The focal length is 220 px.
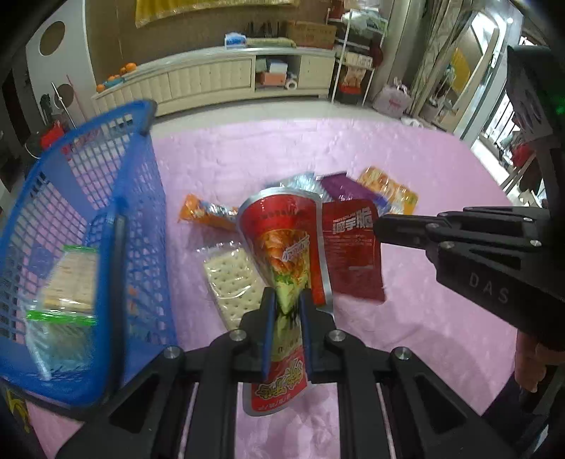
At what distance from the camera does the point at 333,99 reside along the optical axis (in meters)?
1.384

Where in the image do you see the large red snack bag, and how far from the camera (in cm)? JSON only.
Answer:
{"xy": [283, 247], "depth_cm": 12.2}

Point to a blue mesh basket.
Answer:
(141,219)

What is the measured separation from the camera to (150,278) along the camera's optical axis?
13.4 centimetres

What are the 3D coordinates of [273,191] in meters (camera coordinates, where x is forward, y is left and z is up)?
(0.133, 0.008, 0.029)

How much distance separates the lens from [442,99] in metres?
1.607

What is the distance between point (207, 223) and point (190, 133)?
229 millimetres

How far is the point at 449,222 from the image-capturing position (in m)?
0.109

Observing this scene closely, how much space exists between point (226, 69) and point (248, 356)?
1502mm

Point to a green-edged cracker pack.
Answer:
(71, 279)

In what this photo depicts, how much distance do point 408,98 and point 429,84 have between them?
0.357 meters

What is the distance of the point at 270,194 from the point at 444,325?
0.240m

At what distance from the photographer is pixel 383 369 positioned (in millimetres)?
62

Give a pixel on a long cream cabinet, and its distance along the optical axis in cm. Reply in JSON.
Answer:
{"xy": [212, 76], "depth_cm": 103.4}

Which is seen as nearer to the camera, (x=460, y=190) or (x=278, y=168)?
(x=278, y=168)

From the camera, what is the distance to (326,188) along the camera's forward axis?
260 mm

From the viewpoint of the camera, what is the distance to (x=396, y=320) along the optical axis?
18.9cm

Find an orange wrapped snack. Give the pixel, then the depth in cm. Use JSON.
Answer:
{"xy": [201, 212], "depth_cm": 20.2}

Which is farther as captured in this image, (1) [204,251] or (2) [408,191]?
(2) [408,191]

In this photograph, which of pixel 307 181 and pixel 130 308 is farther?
pixel 307 181

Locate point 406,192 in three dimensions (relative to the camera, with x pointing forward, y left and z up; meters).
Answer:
(0.282, -0.180, 0.067)

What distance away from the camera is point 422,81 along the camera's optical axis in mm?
1203

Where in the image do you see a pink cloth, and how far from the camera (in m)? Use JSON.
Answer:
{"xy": [406, 170], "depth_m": 0.329}
